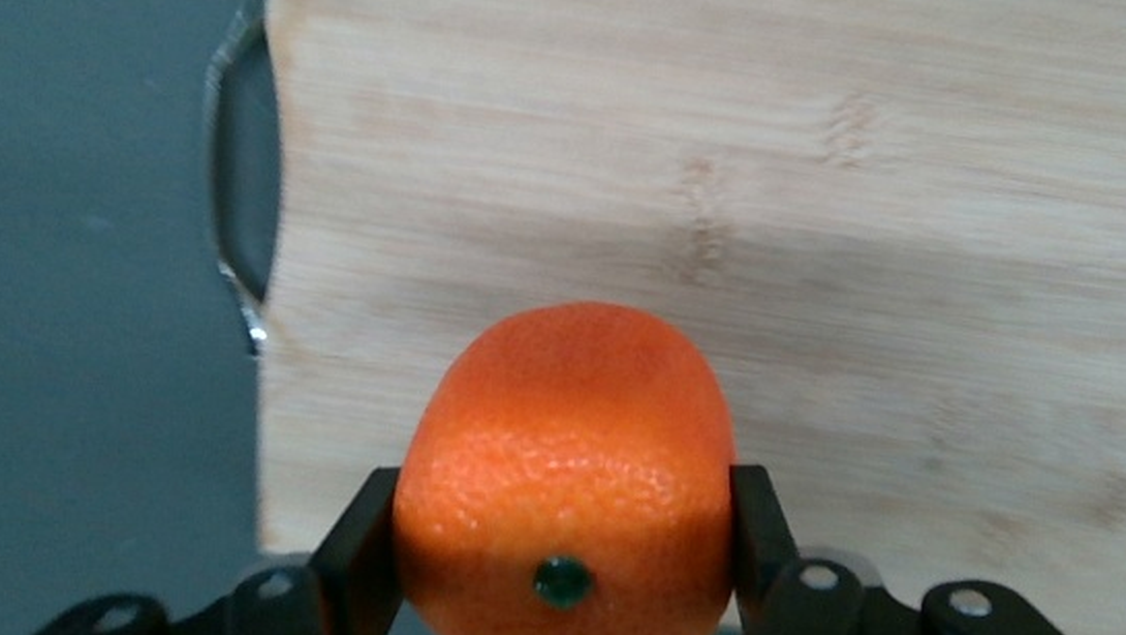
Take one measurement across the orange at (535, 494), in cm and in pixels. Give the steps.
True span: about 5.9 cm
Edges: (398, 490), (730, 500)
Span in the image = sqrt((730 - 398)^2 + (500 - 490)^2) = 332 px
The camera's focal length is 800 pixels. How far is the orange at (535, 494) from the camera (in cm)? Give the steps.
Depth = focal length * true span / span in the image = 800 * 5.9 / 332 = 14.2 cm
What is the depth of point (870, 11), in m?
0.195
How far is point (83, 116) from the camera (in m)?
0.224
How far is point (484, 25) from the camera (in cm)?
20.1
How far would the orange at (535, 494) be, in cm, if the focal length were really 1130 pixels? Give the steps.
Depth = focal length * true span / span in the image = 1130 * 5.9 / 332 = 20.1 cm
